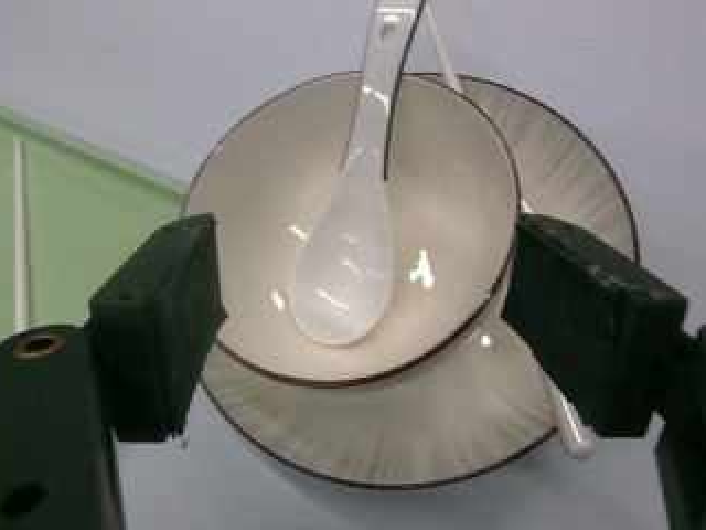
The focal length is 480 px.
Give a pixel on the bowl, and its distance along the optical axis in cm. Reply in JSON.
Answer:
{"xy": [451, 219], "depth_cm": 19.0}

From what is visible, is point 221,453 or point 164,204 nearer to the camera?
point 221,453

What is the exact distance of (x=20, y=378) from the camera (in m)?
0.063

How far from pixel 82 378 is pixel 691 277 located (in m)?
0.215

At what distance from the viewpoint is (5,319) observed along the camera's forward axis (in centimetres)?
26.0

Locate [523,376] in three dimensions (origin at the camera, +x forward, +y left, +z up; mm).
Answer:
(181, -64, -42)

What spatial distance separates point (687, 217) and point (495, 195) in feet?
0.342

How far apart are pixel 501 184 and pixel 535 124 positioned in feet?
0.242

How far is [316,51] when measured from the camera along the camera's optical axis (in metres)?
0.299

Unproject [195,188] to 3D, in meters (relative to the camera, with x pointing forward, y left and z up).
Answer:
(0.174, 0.058, 0.028)

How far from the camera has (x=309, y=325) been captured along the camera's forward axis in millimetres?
190

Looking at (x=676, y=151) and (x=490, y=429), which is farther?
(x=676, y=151)

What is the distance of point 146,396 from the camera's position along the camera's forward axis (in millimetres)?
75

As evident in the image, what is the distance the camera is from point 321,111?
0.609 feet

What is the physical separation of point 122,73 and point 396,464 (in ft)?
1.059

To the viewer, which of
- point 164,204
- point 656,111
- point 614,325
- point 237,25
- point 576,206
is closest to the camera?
point 614,325

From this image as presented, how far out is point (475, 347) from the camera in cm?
19.3

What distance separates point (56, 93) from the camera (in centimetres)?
34.6
